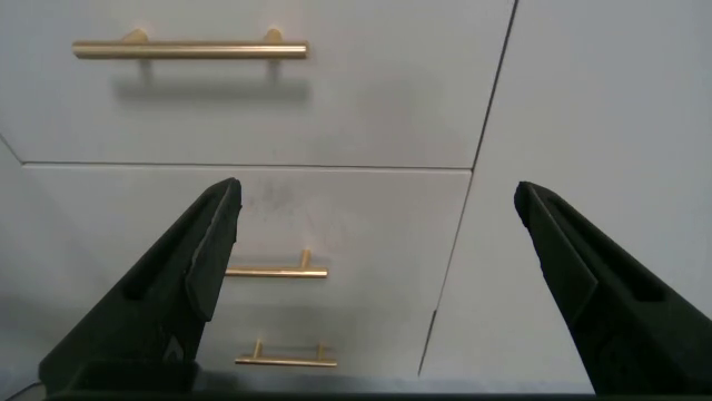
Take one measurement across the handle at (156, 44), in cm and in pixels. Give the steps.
Actual span: about 13.5 cm
Edge pixels: (72, 44), (307, 44)
Span in pixels = 307 - 72 = 235 px
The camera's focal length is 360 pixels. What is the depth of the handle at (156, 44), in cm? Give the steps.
Distance = focal length * actual span / span in pixels = 360 * 13.5 / 235 = 20.7 cm
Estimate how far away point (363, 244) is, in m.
0.377
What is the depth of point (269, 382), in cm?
69.4
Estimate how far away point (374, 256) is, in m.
0.392
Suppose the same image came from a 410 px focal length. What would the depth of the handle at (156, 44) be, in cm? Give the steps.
Distance = focal length * actual span / span in pixels = 410 * 13.5 / 235 = 23.6 cm
